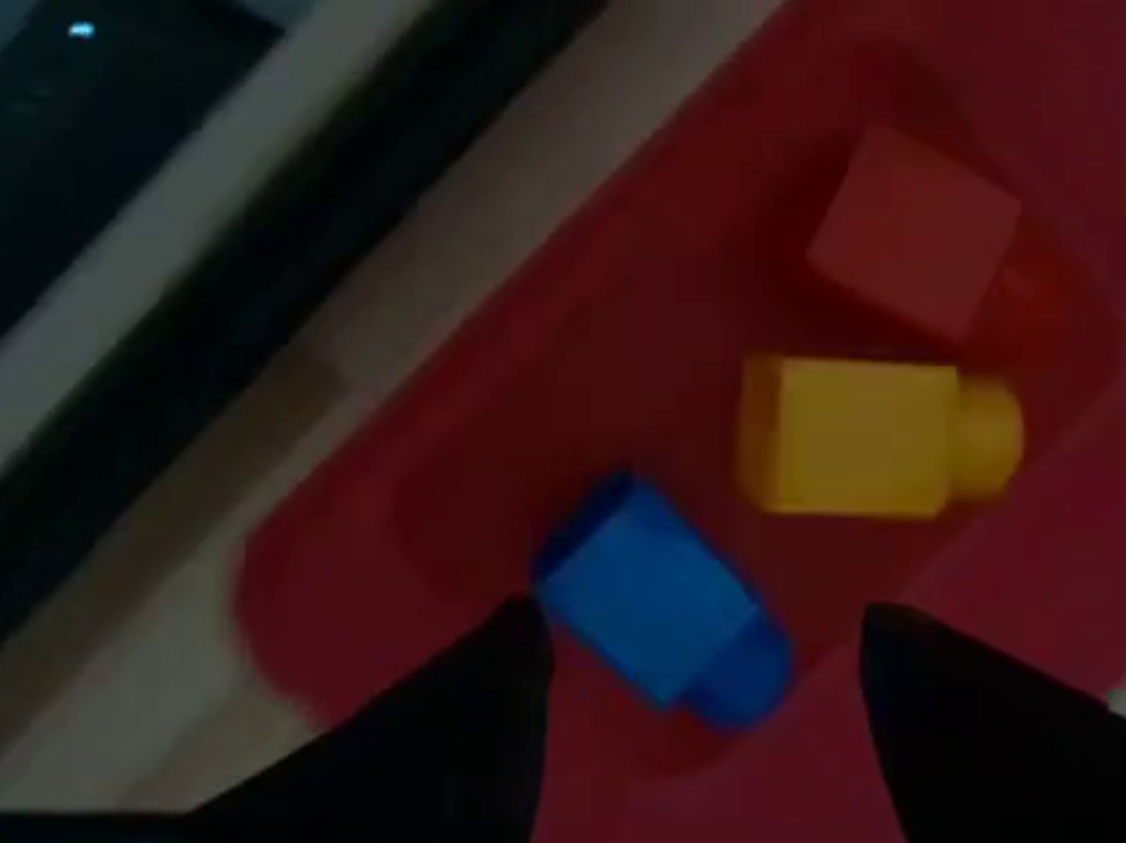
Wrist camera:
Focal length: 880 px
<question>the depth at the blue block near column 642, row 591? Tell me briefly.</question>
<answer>Roughly 17.5 cm from the viewpoint.</answer>
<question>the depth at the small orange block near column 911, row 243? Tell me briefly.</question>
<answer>Roughly 17.0 cm from the viewpoint.</answer>
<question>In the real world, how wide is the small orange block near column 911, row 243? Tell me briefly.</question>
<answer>About 3.5 cm across.</answer>
